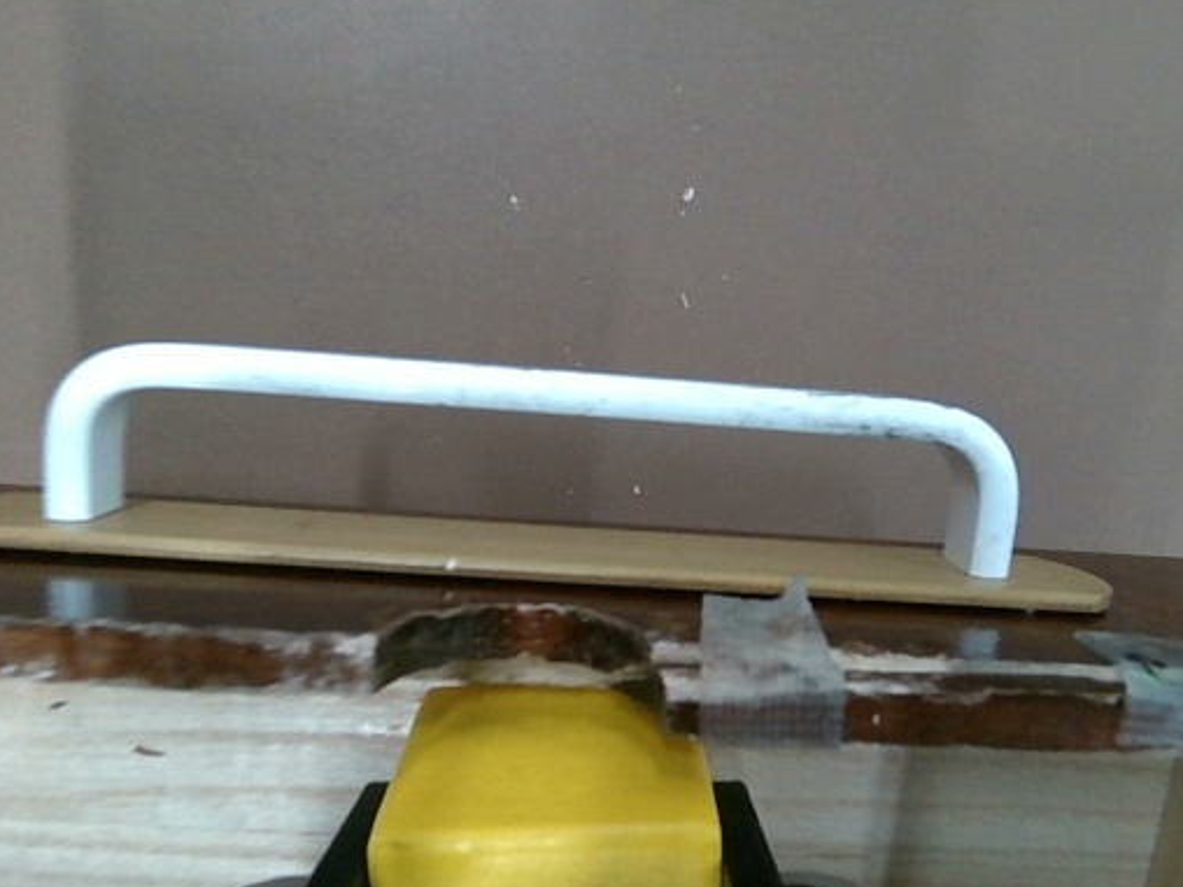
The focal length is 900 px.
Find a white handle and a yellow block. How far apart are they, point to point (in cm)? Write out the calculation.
White handle: pixel (80, 462), depth ≈ 14.7 cm
Yellow block: pixel (546, 839), depth ≈ 13.1 cm
Difference across the image ≈ 9.6 cm
Depth difference = 14.7 − 13.1 = 1.6 cm
Straight-line distance = √(difference across the image² + depth difference²) = √(9.6² + 1.6²) = 9.7 cm
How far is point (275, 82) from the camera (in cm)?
26.8
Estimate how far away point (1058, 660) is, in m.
0.133
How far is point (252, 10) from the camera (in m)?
0.262
